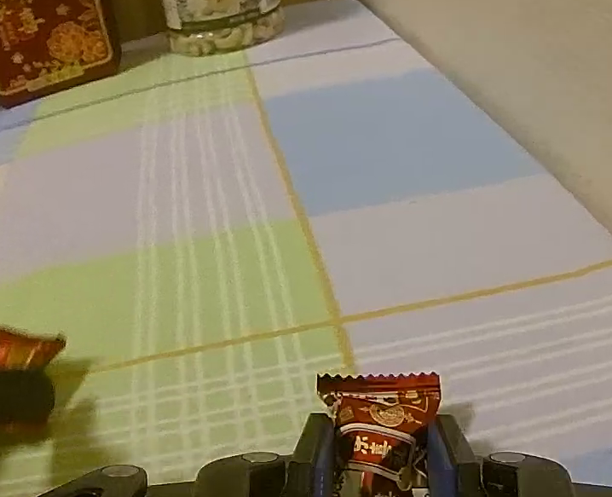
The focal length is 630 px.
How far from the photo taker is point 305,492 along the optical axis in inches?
3.68

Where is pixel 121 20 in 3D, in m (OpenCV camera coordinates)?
(-0.179, -0.215, 0.563)

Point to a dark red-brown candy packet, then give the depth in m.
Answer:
(382, 470), 0.133 m

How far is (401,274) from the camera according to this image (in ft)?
0.794

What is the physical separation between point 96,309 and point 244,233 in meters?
0.073

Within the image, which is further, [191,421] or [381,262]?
[381,262]

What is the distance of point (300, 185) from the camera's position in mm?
308

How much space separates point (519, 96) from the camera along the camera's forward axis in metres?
0.310

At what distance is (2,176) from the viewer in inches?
15.24

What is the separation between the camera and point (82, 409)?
8.31 inches

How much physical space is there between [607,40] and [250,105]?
0.774 ft

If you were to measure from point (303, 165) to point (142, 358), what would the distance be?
0.459 feet

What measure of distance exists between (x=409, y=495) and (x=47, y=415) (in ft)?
0.437

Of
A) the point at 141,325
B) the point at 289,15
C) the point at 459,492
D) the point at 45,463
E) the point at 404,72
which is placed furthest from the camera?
the point at 289,15

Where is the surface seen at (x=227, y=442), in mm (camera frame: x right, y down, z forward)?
(-25, 60, 190)

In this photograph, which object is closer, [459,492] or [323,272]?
[459,492]

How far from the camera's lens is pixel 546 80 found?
0.912 feet

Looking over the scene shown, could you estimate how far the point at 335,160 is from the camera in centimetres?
32.4
